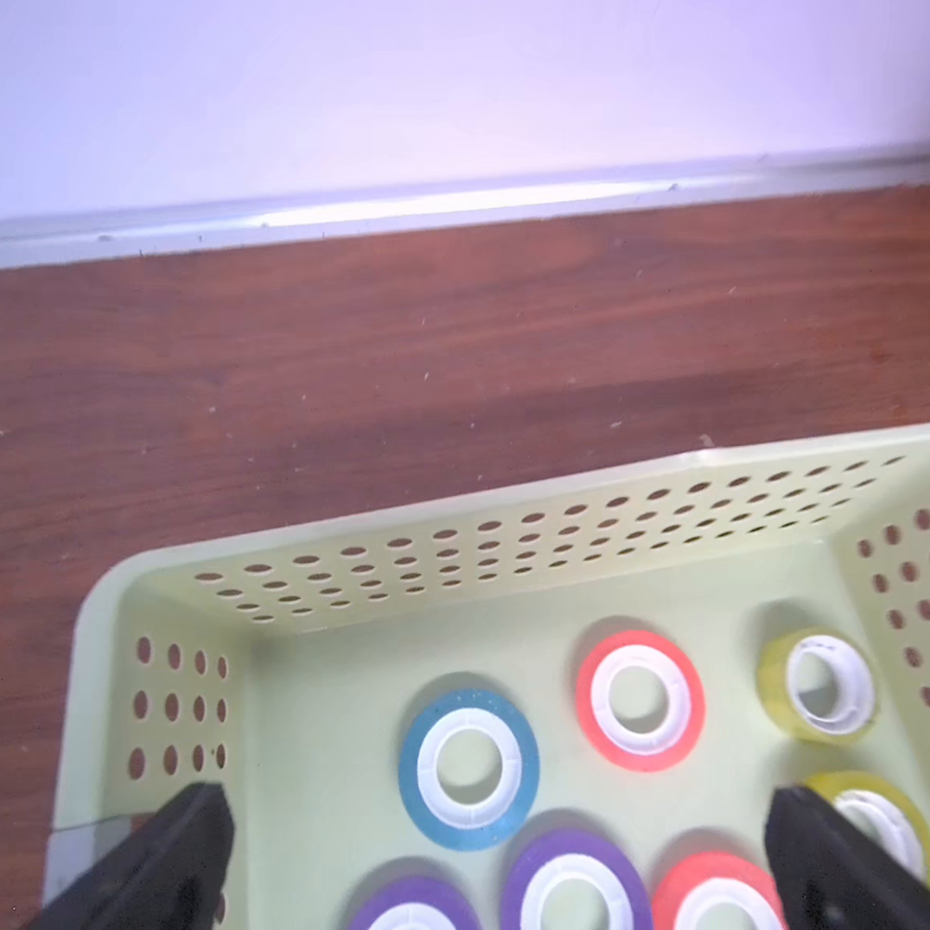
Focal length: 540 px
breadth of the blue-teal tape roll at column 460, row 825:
5.3 centimetres.
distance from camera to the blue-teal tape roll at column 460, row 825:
19.9 centimetres.
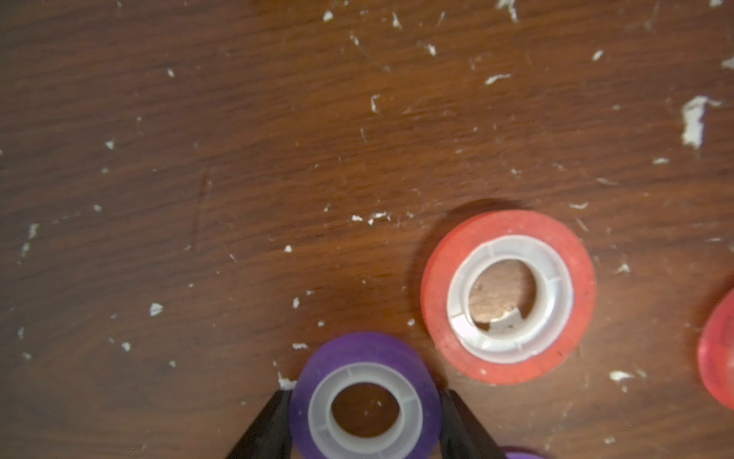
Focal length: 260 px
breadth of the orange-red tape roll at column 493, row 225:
5.5 centimetres.
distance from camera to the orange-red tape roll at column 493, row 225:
7.9 centimetres.
